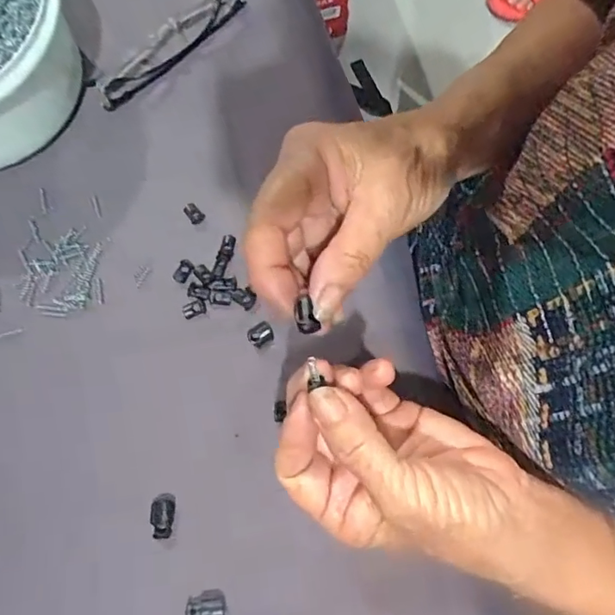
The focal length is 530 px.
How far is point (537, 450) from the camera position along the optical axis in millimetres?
257

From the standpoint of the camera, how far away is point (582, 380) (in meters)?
0.24

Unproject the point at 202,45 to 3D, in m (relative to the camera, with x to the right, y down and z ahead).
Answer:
(-0.075, -0.188, 0.378)

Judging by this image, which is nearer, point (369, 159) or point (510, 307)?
point (369, 159)

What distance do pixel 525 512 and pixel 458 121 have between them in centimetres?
17.8

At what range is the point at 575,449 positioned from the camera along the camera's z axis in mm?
233

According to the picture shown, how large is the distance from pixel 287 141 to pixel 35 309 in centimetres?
20.8

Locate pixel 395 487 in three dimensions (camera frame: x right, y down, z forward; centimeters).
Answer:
(3.5, 7.2, 21.0)

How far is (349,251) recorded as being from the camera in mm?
219

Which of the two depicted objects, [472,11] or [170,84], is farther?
[472,11]

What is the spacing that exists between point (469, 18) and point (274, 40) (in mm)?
880

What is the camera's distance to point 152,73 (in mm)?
376

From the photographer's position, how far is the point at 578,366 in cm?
24.5

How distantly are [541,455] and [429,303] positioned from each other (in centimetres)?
13.6

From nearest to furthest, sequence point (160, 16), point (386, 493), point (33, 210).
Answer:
point (386, 493) < point (33, 210) < point (160, 16)

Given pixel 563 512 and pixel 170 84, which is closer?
pixel 563 512

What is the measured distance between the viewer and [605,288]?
0.24 meters

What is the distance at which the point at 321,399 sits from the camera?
220mm

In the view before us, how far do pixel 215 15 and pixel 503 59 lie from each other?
225 millimetres

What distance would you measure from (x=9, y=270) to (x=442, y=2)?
1.02 meters

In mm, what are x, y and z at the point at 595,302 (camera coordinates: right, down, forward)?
(132, -2, 242)

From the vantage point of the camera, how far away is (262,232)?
8.59 inches

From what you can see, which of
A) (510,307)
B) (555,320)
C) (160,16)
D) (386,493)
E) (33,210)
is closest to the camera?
(386,493)
